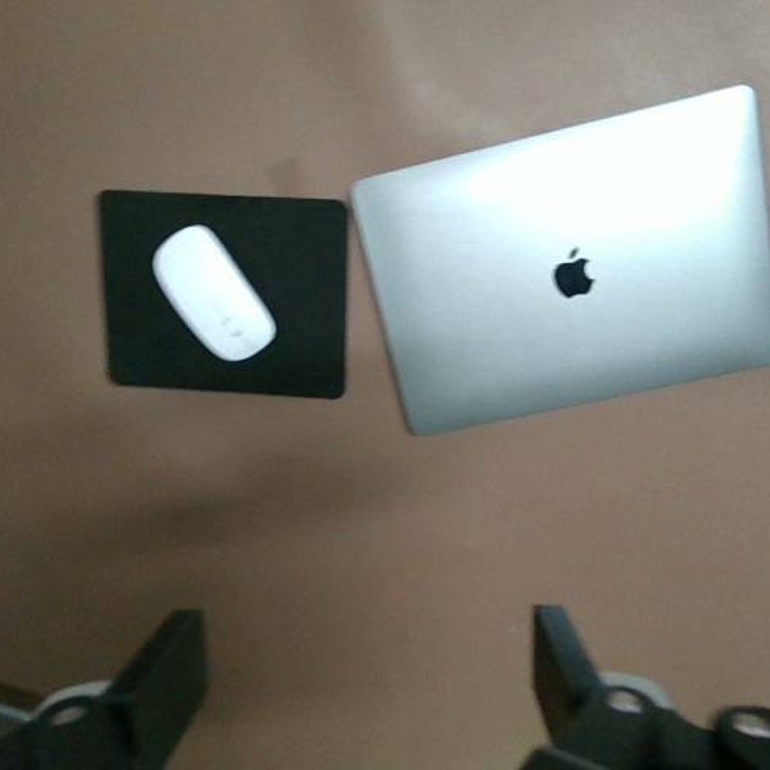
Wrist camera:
Q1. Report the distance the silver-grey laptop lies ahead of the fingertips along the gripper's heading.
A1. 33.2 centimeters

Q2. how much do i slide the jaws over and up or down so they're lined up on the silver-grey laptop
A2. 14.4 centimeters to the right and 13.3 centimeters up

